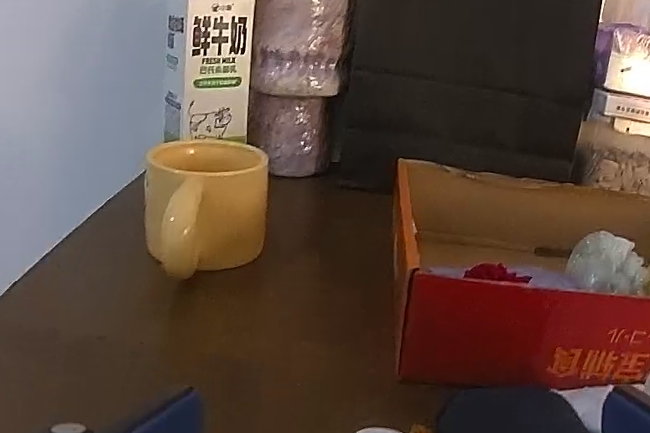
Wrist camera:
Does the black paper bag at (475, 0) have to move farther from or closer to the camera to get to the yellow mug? closer
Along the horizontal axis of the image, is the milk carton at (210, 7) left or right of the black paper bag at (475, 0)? left
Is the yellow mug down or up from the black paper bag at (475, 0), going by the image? down
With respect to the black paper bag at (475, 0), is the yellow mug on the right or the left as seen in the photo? left
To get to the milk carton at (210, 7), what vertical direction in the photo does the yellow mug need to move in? up
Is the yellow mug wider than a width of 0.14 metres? no
